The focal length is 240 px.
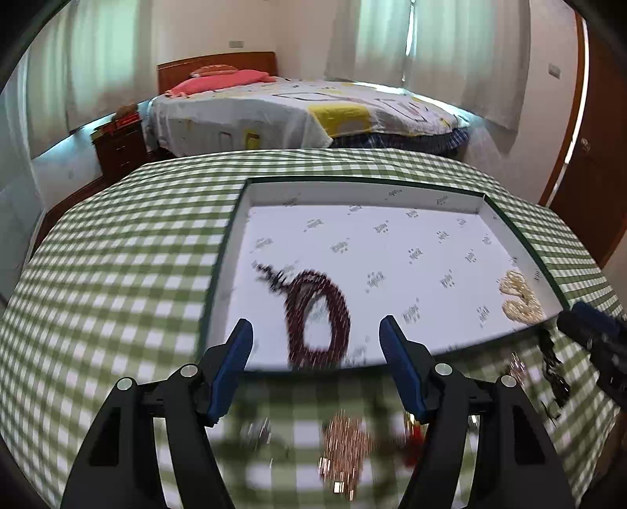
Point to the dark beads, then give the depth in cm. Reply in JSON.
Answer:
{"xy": [318, 317], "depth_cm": 17.3}

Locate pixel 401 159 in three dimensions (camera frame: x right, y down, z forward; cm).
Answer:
(18.3, -22.3, 46.7)

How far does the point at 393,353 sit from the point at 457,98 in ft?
5.795

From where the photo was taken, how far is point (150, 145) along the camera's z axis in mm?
1619

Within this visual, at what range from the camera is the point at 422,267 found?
21.7 cm

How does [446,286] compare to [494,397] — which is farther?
[446,286]

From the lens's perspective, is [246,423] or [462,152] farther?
[462,152]

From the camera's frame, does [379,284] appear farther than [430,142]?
No

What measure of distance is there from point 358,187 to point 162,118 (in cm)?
175.5

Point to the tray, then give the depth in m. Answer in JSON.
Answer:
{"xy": [517, 237], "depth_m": 0.225}

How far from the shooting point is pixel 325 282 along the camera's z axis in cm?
18.8

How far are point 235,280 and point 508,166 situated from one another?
1.858 meters

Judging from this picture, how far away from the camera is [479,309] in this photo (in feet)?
0.598

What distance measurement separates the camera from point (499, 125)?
40.63 inches

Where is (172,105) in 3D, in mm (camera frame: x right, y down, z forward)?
(-902, -982, 1058)

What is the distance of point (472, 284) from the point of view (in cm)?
20.4

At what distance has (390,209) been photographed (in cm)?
28.5

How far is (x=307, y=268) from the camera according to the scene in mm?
208

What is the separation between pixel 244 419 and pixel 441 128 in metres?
1.384
